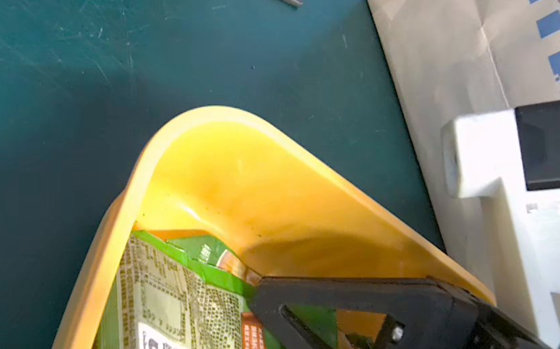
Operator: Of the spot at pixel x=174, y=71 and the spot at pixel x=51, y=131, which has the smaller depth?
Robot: Of the spot at pixel x=174, y=71 and the spot at pixel x=51, y=131, nearest the camera position is the spot at pixel x=51, y=131.
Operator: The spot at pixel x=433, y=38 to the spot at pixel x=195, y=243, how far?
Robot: The distance separating the spot at pixel x=433, y=38 and the spot at pixel x=195, y=243 is roughly 25.2 cm.
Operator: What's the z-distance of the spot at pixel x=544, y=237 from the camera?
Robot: Measured from the camera, the spot at pixel x=544, y=237 is 18.7 cm away.
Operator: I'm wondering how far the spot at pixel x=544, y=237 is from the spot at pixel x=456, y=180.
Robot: The 3D distance between the spot at pixel x=456, y=180 and the spot at pixel x=544, y=237 comes to 3.2 cm.
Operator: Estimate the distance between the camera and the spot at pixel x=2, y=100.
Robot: The distance between the lens and the spot at pixel x=2, y=100 is 17.2 cm.
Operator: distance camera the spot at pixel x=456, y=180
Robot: In this image, the depth of the spot at pixel x=456, y=180 is roughly 19.0 cm.
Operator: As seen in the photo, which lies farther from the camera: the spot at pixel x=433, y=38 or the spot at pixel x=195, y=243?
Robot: From the camera's viewpoint, the farther of the spot at pixel x=433, y=38 and the spot at pixel x=195, y=243 is the spot at pixel x=433, y=38.
